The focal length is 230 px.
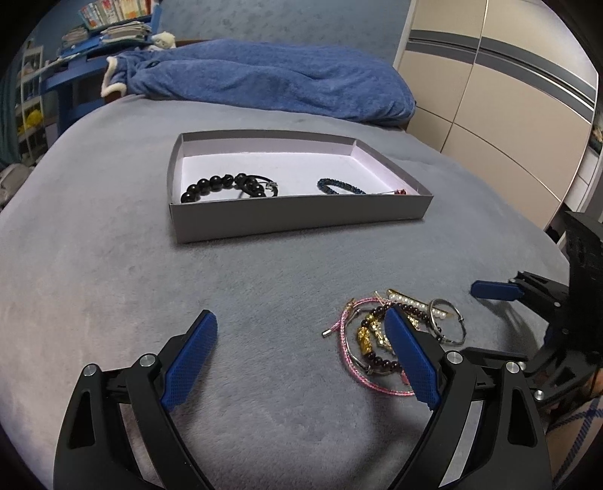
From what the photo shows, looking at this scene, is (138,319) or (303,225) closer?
(138,319)

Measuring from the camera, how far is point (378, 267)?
0.190 metres

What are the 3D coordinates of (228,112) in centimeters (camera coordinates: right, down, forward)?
(-21.7, -40.4, 57.5)

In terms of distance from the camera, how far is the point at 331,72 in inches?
32.57

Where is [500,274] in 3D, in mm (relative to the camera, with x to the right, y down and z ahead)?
(275, 35, 232)

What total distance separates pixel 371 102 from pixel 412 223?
2.712ft

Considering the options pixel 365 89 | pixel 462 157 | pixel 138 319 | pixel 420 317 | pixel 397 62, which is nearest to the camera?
pixel 138 319

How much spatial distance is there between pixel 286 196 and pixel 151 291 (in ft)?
0.384

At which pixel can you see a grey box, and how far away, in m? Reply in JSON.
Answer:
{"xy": [302, 219], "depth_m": 0.193}

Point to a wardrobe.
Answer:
(509, 113)

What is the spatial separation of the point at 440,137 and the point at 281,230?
1.661 m

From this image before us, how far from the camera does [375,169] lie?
34.8 centimetres

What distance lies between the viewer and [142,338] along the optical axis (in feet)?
0.333

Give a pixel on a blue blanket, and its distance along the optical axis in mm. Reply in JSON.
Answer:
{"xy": [271, 79], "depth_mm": 734}

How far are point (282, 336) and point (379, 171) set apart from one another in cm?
30.6

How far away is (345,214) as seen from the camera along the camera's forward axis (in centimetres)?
21.1

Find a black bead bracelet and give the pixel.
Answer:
(219,187)

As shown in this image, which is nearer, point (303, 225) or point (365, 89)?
point (303, 225)

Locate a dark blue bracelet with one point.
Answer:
[339,187]

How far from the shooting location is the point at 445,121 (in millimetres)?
1204

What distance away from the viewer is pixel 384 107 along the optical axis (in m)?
0.821

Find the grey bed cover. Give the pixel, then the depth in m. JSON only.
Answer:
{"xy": [113, 283], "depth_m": 0.119}

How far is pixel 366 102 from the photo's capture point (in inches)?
32.28
